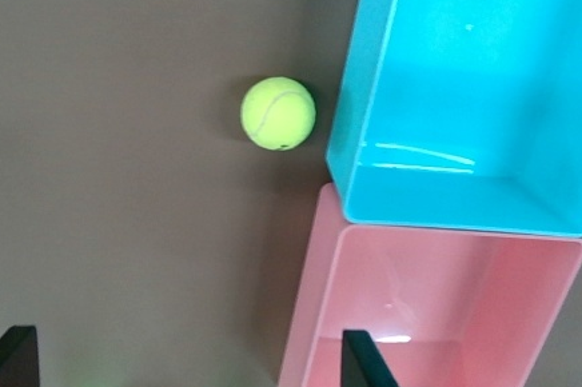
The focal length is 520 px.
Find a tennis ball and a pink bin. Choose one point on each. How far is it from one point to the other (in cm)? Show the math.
Tennis ball: pixel (276, 110), depth ≈ 44.3 cm
Pink bin: pixel (458, 304), depth ≈ 61.7 cm
Difference in the image plane ≈ 32.1 cm
Depth difference = 61.7 - 44.3 = 17.4 cm
Distance = √(difference in the image plane² + depth difference²) = √(32.1² + 17.4²) = 36.5 cm
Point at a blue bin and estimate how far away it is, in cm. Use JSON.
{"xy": [497, 87], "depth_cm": 51.0}
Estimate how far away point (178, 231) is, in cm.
54.5
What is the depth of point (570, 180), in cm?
48.5
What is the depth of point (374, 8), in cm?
41.3
